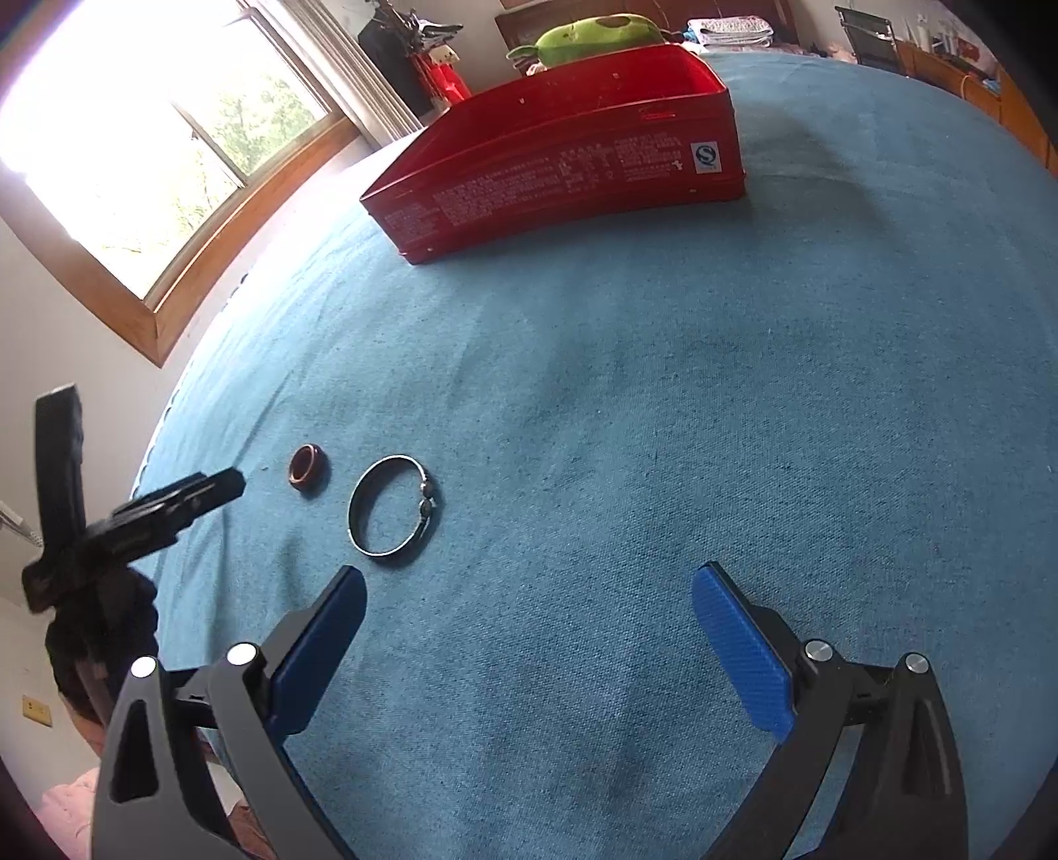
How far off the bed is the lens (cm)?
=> 13.0
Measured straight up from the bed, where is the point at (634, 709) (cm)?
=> 0.0
